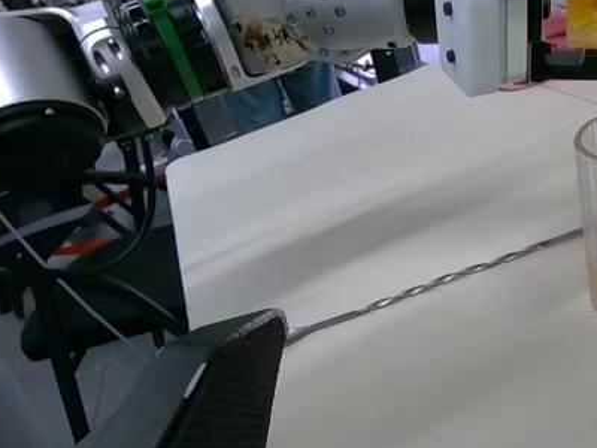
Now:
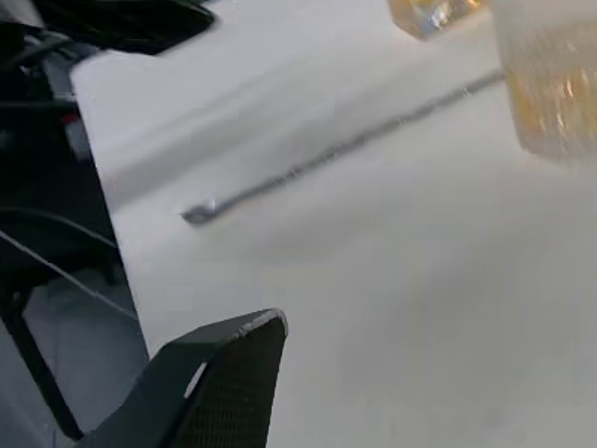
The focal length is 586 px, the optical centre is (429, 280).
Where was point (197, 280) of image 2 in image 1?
hidden
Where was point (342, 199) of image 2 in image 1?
[415, 341]
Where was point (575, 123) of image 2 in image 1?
out of view
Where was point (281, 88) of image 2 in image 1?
[362, 211]
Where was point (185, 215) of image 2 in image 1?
hidden
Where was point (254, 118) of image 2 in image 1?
[334, 239]
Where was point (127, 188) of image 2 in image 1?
[208, 294]
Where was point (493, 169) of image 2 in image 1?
[567, 332]
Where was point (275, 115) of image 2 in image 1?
[354, 239]
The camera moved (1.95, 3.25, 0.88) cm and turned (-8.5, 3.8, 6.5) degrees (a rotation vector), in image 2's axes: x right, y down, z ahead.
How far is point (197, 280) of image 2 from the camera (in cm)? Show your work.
Match in image 1: hidden, so can't triangulate
Depth ~ 31.0 cm
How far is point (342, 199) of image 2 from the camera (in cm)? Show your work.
Match in image 1: (415, 341)
Lens distortion: small
Corrected for the turn = (415, 341) rotated by (8.5, -3.8, -6.5) degrees = (378, 257)
Disparity in y = 257 - 199 = 58 px
Pixels from centre = 257 - 280 = -23 px
Depth = (focal length * move down - pixels from centre * move ahead) / disparity = (586 * 3.25 - (-23) * 0.88) / 58 = (1904.5 - (-20.24)) / 58 = 1924.74 / 58 = 33.2 cm
